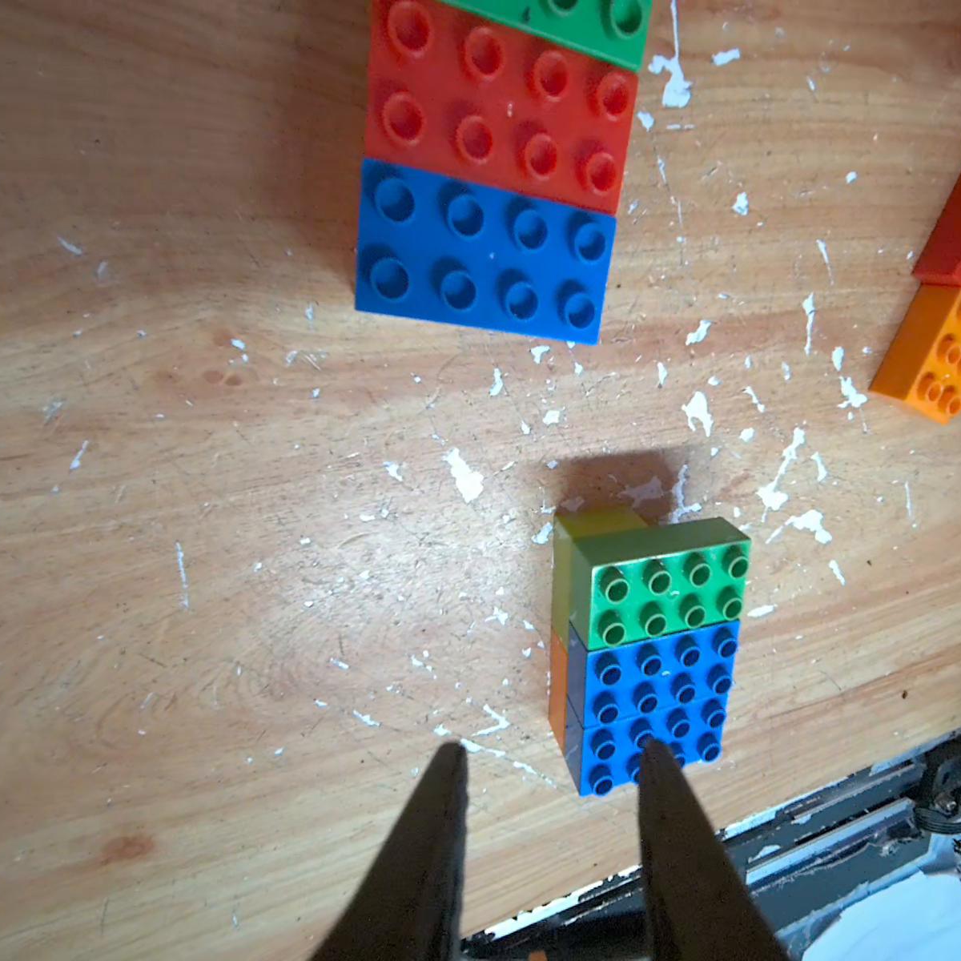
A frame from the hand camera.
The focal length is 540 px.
Rotate the picture so its right edge becomes the top. Is the orange brick at (930, 365) now below or above the dark green lego brick at (658, 582)?
=> Above.
In the camera image, which way does the gripper travel when it goes straight from the dark green lego brick at (658, 582) over to the orange brick at (930, 365): left or right?
=> Right.
